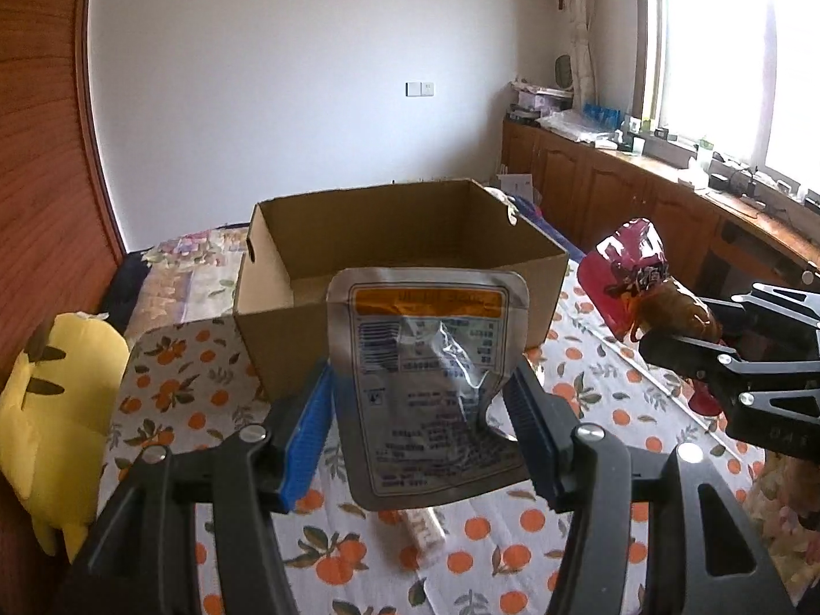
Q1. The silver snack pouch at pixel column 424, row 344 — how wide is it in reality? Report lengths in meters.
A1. About 0.051 m

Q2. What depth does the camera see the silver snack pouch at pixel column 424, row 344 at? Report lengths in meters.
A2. About 0.105 m

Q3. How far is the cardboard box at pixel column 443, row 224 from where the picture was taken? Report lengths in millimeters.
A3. About 524 mm

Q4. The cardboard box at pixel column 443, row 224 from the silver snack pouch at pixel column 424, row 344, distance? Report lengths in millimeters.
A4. About 430 mm

